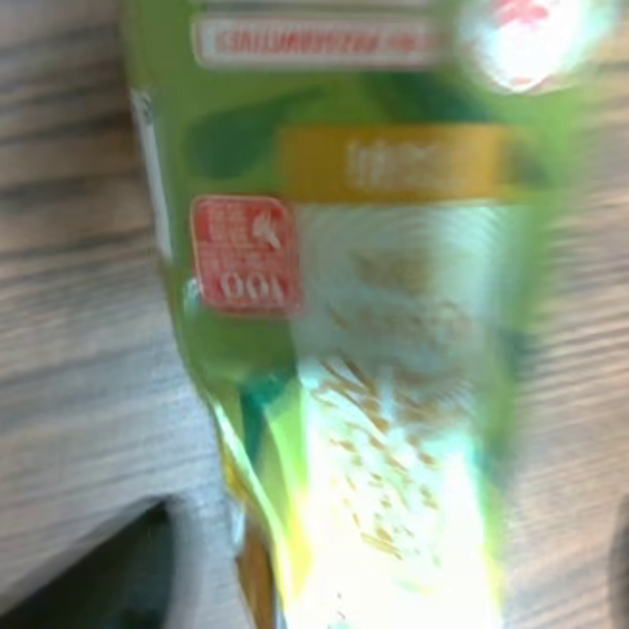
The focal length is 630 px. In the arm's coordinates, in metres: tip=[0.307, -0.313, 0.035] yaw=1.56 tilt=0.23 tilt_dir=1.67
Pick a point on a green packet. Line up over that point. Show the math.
Green packet: at (392, 403)
Where the gripper would land: (387, 528)
Error right in the picture ~ 0.001 m
Error up in the picture ~ 0.024 m
Picture right, in the arm's axes = (cos(yaw), sin(yaw)) = (cos(1.56), sin(1.56)) = (0.011, 1.000)
Picture up, in the arm's axes = (-sin(yaw), cos(yaw)) = (-1.000, 0.011)
Move = error right * picture right + error up * picture up = 0.001 * (0.011, 1.000) + 0.024 * (-1.000, 0.011) = (-0.024, 0.001) m
New position = tip + move = (0.307, -0.313) + (-0.024, 0.001) = (0.283, -0.312) m
Length of the move = sqrt((-0.024)**2 + 0.001**2) = 0.024 m
Lined up to begin with (within 0.02 m)? 0.024 >= 0.02, so no
